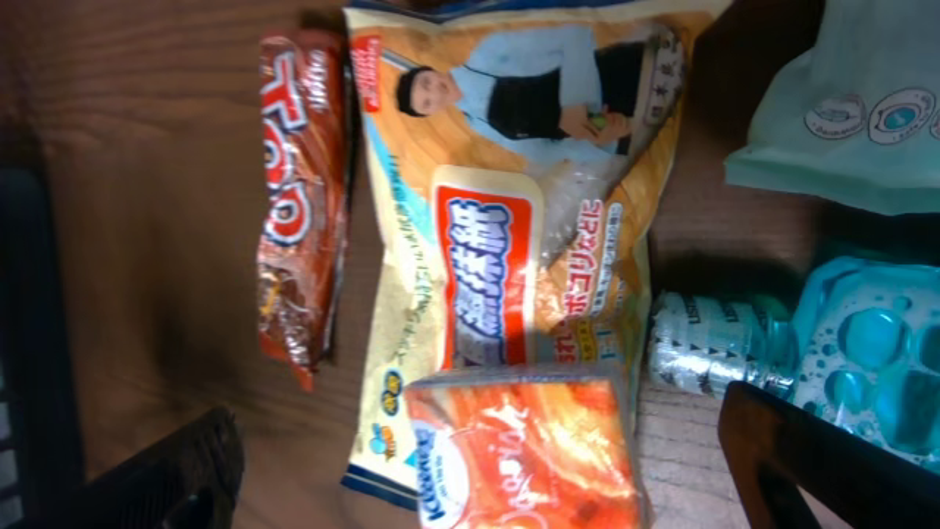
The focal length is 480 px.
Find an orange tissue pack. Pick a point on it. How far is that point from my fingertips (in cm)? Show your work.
Where the fingertips would meet: at (464, 437), depth ~ 9.5 cm
Orange tissue pack: at (523, 456), depth ~ 14.3 cm
Forward = object depth - fingertip depth = 14.3 - 9.5 = 4.8 cm
Right of the fingertips ~ 1.8 cm
Down from the fingertips ~ 2.4 cm
Total distance = sqrt(forward**2 + right**2 + down**2) = sqrt(4.8**2 + 1.8**2 + 2.4**2) = 5.7 cm
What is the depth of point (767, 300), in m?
0.161
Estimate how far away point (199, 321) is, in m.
0.307
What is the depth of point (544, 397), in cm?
14.0
